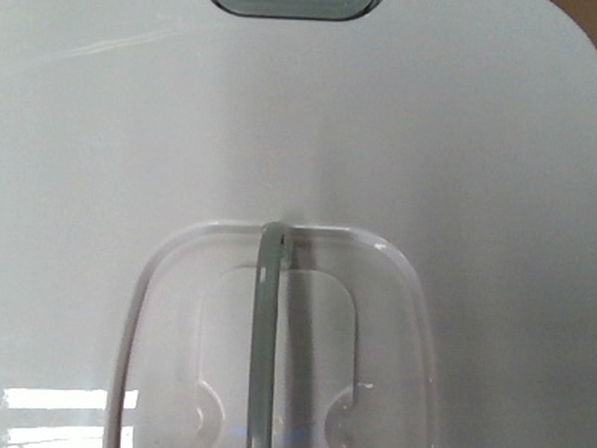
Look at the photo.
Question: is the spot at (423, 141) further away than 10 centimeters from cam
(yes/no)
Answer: yes

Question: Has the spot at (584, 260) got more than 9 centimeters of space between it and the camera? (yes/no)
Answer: yes

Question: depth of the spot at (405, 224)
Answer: approx. 19.5 centimeters

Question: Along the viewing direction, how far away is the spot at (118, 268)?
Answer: approx. 18.9 centimeters

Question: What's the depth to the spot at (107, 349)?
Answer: approx. 18.1 centimeters

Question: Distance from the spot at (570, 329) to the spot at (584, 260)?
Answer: approx. 2.3 centimeters

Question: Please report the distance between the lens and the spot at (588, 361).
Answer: approx. 18.1 centimeters

